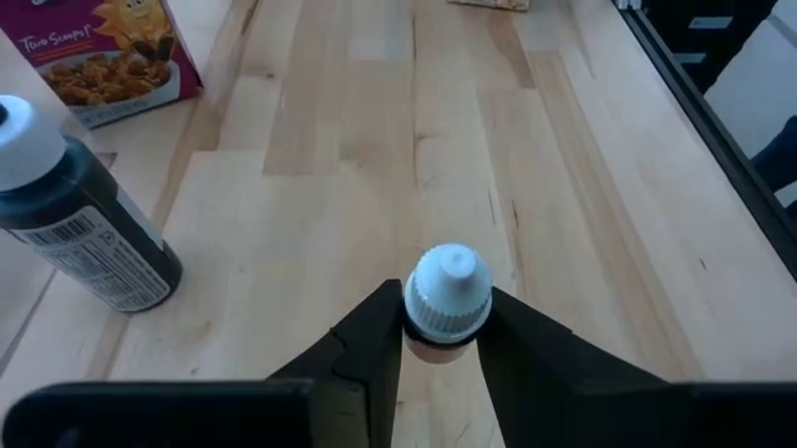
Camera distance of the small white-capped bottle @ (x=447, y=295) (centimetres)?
7.9 centimetres
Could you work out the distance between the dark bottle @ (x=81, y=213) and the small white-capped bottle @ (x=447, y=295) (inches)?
5.0 inches
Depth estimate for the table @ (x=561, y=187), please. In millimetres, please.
229 millimetres
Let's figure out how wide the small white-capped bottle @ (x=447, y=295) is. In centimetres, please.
1.8 centimetres
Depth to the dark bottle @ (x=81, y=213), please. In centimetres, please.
13.2 centimetres
